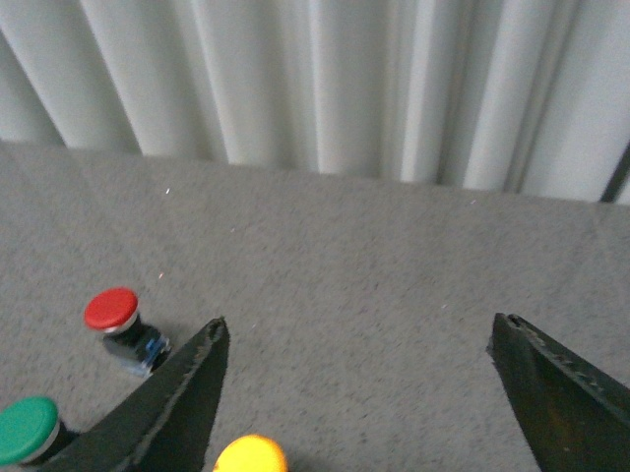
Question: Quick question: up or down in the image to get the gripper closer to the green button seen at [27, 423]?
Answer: Down.

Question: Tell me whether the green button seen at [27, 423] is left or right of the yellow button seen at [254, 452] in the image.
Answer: Left.

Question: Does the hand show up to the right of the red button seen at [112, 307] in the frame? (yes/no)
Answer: Yes.

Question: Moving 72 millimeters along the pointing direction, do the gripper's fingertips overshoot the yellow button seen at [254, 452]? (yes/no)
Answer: Yes.

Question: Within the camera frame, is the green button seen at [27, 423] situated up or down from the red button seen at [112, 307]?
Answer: Down.

